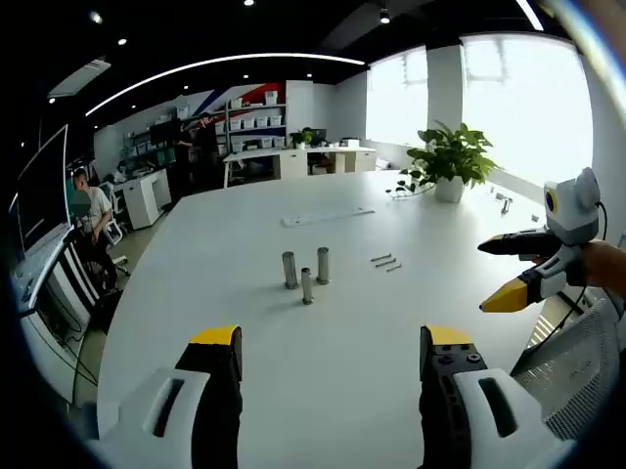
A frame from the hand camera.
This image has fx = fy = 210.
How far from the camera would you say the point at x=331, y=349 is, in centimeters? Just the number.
25.5
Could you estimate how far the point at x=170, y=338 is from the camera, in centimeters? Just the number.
24.7
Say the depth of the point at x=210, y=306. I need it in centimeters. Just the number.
32.7
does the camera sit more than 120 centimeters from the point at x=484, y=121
yes
